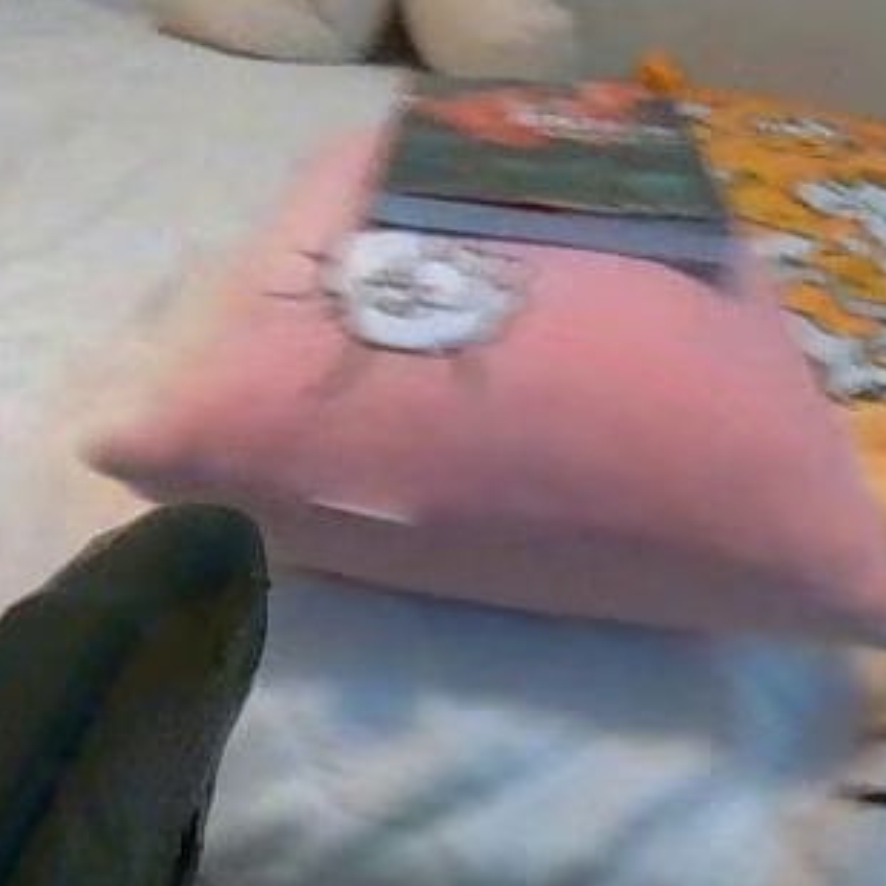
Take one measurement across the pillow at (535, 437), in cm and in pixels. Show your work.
Actual size: about 13.2 cm
Edges: (479, 600), (598, 255)
Size in the image = sqrt((598 - 479)^2 + (600 - 255)^2) = 365 px
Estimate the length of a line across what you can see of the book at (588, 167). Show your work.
Actual size: about 13.8 cm
Edges: (395, 135), (716, 189)
Size in the image = sqrt((716 - 395)^2 + (189 - 135)^2) = 326 px
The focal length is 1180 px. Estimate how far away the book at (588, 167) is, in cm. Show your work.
Depth = focal length * actual size / size in the image = 1180 * 13.8 / 326 = 50.0 cm
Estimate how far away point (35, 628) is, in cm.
7.5
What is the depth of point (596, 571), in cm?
37.8
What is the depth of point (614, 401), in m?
0.38
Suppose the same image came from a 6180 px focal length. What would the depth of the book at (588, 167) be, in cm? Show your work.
Depth = focal length * actual size / size in the image = 6180 * 13.8 / 326 = 261.6 cm
